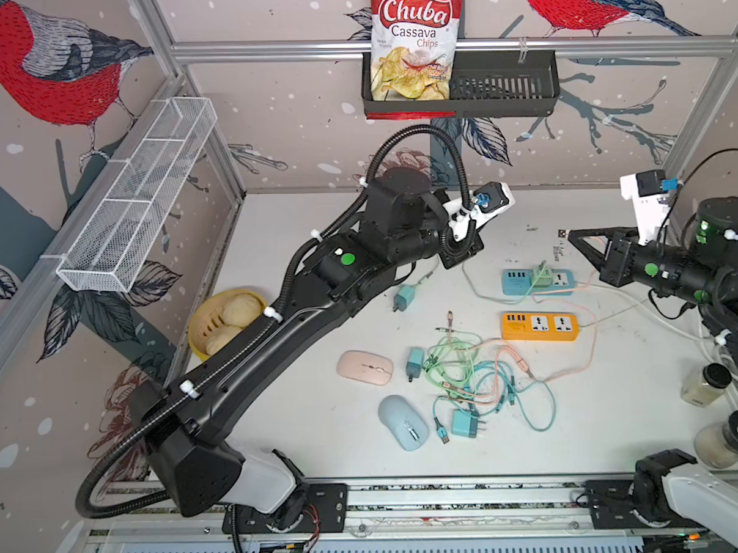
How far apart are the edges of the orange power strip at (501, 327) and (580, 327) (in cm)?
16.8
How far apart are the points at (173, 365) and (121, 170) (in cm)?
44.4
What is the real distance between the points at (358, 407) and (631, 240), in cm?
60.5
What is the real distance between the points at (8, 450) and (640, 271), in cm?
86.4
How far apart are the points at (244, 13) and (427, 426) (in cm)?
89.4
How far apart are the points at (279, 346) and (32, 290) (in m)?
0.425
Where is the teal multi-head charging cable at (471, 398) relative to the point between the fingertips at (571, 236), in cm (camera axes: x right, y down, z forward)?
-12.2, 31.6, 21.5
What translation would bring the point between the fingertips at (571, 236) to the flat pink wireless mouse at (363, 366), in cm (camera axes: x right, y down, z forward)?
-33.4, 26.5, 24.2
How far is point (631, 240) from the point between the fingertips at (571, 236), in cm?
11.4
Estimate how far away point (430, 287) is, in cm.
102.1
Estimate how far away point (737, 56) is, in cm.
94.9
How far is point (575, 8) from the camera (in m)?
0.918
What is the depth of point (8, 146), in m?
0.614
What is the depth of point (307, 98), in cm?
106.7
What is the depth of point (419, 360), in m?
0.886
